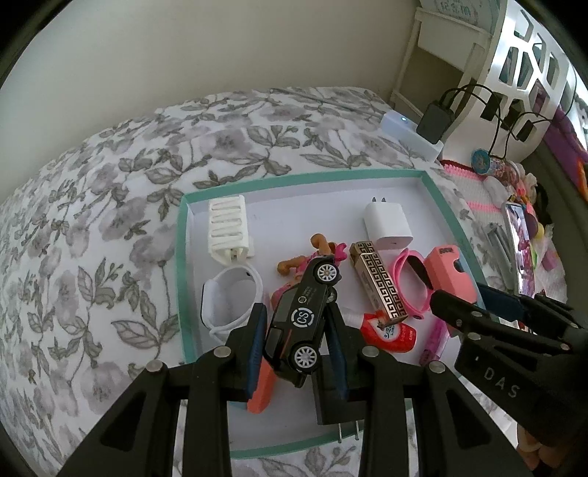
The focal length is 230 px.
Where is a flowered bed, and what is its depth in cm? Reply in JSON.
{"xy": [110, 228], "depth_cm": 21.2}
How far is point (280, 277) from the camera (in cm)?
20.0
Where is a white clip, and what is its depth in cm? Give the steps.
Location: (228, 229)
Edge pixels: (207, 234), (247, 228)
Span in the image = √((247 − 207)² + (234 − 228)²) = 40 px
True span ≈ 3.1 cm
Depth = focal length × true span / span in the image = 230 × 3.1 / 40 = 17.8 cm
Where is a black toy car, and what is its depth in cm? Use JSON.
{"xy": [301, 316], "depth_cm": 10.4}
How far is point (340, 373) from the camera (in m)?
0.077
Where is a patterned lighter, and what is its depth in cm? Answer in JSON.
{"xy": [379, 284], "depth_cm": 17.3}
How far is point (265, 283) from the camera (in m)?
0.196
